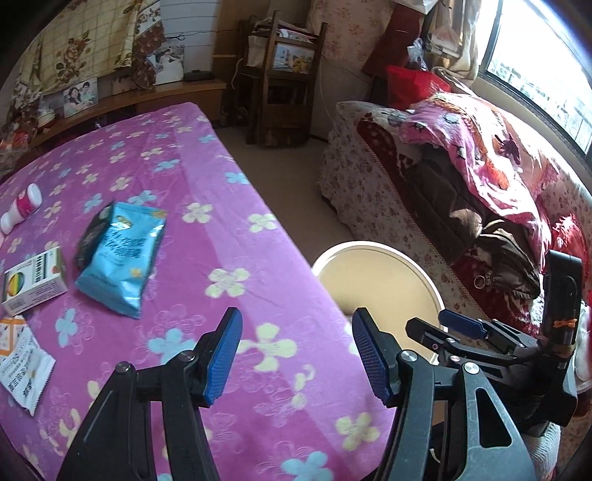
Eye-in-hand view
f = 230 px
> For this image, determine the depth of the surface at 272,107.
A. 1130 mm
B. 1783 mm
A. 1130 mm
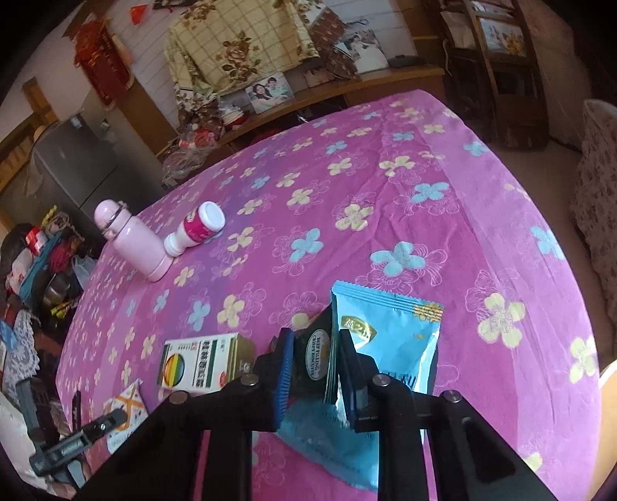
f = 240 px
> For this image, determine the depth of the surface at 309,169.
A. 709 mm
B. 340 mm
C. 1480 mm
B. 340 mm
